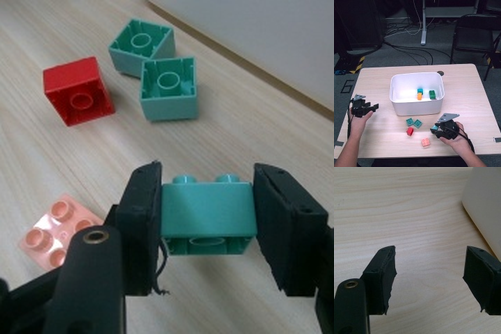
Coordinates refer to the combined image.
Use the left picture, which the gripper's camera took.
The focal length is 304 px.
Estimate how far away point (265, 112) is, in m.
0.183
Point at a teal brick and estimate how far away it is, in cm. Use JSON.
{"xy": [208, 211], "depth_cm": 9.6}
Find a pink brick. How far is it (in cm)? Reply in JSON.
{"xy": [57, 230], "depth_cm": 13.9}
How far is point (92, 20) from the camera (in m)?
0.243
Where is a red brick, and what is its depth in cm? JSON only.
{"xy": [78, 89], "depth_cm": 17.3}
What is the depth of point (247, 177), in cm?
16.4
